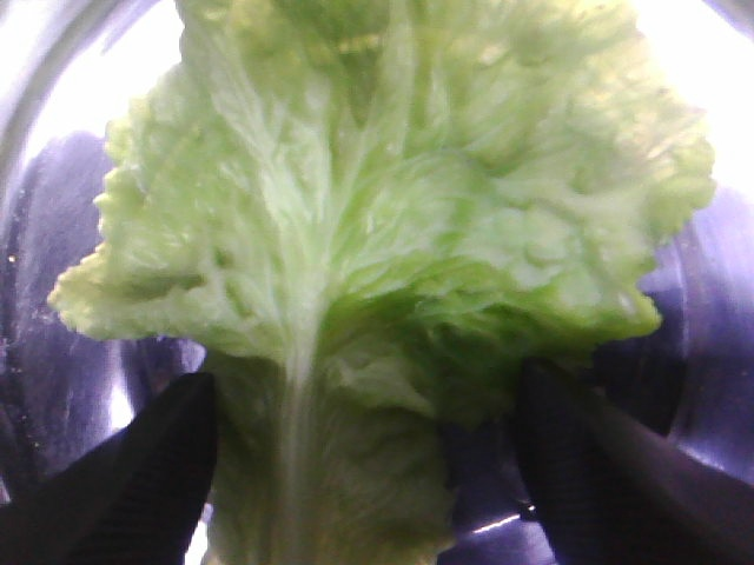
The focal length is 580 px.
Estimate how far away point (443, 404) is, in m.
0.109
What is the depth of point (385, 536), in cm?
11.3
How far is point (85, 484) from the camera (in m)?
0.076
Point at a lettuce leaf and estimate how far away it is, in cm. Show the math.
Location: (385, 200)
Endpoints: (58, 282), (635, 282)
Apparent span = 635 - 58 = 577 px
Physical span: about 10.2 cm
Distance = focal length * physical span / apparent span = 580 * 10.2 / 577 = 10.3 cm
